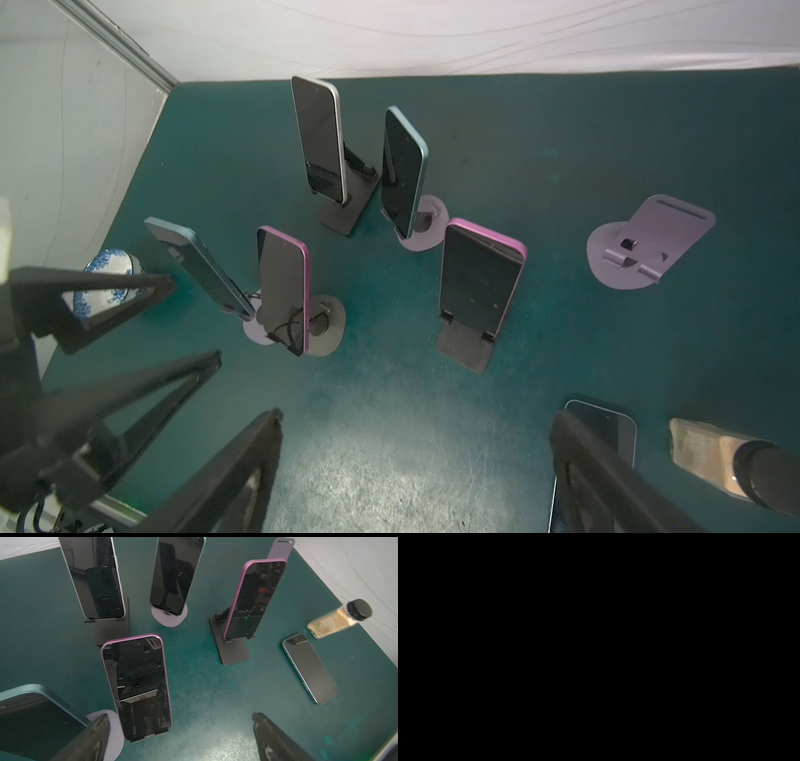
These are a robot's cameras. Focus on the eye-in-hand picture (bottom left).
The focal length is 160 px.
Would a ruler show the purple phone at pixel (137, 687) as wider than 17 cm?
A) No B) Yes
A
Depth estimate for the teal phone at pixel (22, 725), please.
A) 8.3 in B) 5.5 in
B
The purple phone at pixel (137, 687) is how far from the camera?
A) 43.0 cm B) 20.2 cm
B
